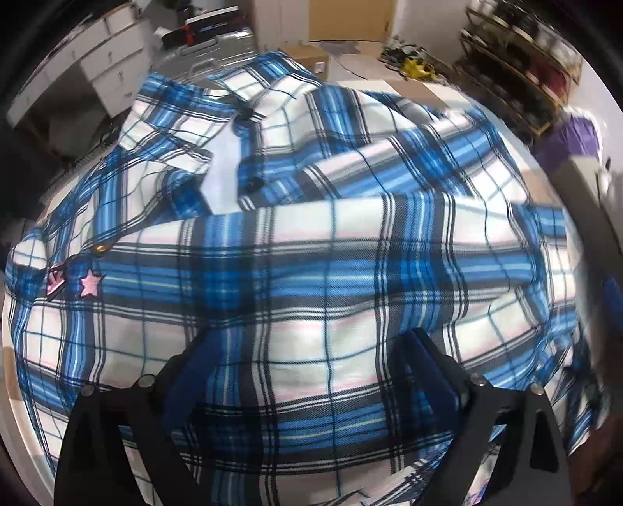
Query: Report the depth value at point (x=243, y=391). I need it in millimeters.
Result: Approximately 98 millimeters.
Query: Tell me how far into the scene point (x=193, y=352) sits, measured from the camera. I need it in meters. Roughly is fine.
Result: Roughly 0.08 meters.
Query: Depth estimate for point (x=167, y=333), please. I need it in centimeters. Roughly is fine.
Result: The camera is 10 centimeters from point (x=167, y=333).
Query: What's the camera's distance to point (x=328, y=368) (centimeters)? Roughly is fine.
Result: Depth: 10 centimeters.
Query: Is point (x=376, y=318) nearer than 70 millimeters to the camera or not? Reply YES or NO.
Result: NO.
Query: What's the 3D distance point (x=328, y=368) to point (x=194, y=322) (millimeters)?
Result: About 67 millimeters, straight-line.
